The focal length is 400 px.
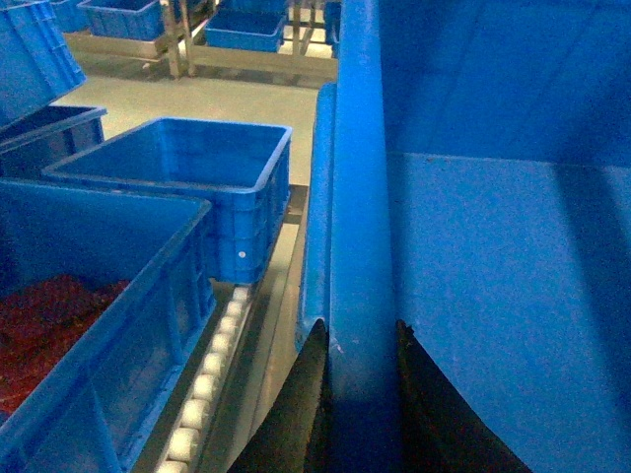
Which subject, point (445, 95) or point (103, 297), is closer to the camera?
point (445, 95)

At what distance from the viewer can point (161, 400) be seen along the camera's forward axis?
43.2cm

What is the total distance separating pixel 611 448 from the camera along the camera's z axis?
0.22m

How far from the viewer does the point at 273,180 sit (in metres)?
0.69

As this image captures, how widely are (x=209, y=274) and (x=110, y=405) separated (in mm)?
296

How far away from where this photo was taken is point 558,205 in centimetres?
29.4

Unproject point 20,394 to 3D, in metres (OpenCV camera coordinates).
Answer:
(-0.309, 0.154, 0.404)

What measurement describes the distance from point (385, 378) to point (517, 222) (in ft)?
0.81

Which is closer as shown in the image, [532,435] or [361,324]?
[361,324]

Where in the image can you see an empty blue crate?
(197, 187)

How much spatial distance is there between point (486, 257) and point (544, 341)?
64mm

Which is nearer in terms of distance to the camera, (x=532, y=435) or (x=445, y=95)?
(x=532, y=435)

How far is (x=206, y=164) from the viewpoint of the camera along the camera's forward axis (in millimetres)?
943

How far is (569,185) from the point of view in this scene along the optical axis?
30.2cm

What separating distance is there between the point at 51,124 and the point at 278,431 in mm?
948

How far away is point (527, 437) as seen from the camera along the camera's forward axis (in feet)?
0.72

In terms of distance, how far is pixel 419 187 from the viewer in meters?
0.30

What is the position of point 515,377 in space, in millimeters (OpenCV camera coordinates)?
(116, 82, 241)
